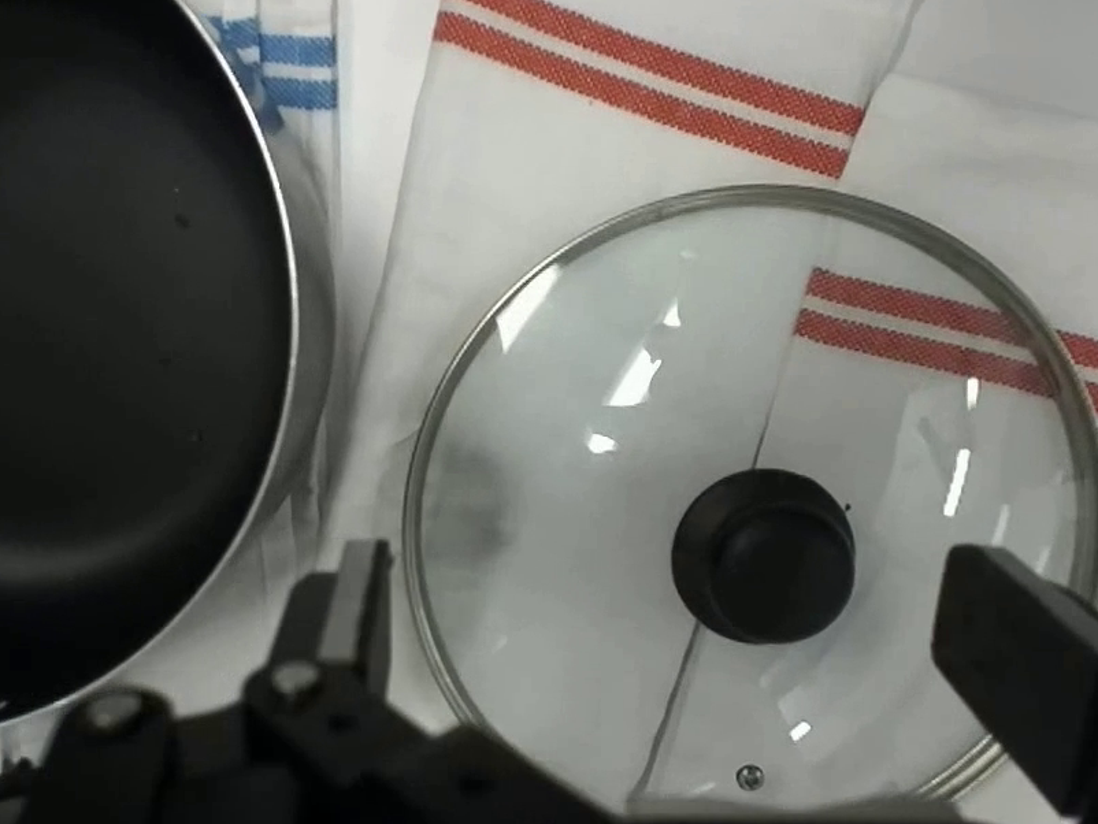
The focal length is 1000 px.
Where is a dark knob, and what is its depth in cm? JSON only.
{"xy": [764, 533], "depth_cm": 33.0}
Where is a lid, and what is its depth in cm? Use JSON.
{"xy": [764, 405], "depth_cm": 36.8}
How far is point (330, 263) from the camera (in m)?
0.361
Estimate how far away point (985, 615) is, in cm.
14.6
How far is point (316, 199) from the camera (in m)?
0.352
